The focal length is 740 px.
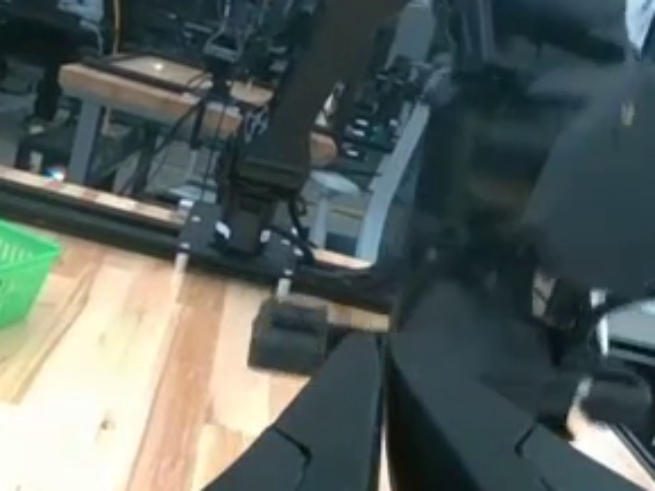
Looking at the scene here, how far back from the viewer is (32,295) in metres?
0.538

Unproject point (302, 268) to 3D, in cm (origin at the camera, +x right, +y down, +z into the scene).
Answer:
(-2.7, 2.4, 78.5)

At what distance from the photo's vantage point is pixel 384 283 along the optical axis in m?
0.795

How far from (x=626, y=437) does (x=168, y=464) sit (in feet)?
1.399

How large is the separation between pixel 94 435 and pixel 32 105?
3.719 m

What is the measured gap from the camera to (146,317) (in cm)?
61.2

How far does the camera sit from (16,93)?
147.90 inches

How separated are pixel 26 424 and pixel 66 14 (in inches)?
137.14

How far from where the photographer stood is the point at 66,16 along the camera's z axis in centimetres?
349.8

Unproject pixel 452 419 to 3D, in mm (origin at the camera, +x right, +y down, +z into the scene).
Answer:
(12, 17, 74)

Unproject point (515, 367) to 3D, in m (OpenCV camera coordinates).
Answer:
(0.072, 0.047, 0.284)

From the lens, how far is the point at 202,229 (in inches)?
31.05

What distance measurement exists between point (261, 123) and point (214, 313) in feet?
0.617

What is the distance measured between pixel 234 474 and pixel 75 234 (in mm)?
731

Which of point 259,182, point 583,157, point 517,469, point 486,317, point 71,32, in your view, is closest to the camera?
point 517,469

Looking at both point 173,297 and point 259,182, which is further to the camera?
point 259,182

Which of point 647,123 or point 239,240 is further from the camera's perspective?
point 239,240

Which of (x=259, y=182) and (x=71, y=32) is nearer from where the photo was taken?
(x=259, y=182)

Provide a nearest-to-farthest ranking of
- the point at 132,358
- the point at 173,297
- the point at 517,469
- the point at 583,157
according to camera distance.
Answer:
the point at 517,469 → the point at 583,157 → the point at 132,358 → the point at 173,297

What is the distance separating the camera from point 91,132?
6.234 feet

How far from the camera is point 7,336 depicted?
51.7 centimetres

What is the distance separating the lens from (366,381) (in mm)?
84

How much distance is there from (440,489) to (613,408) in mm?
286
